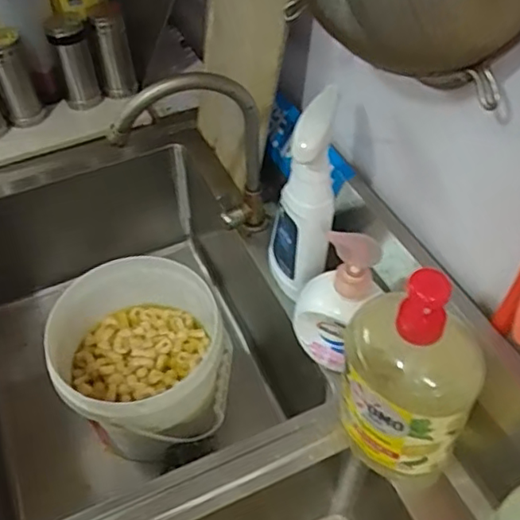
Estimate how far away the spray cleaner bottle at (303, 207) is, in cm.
68.5
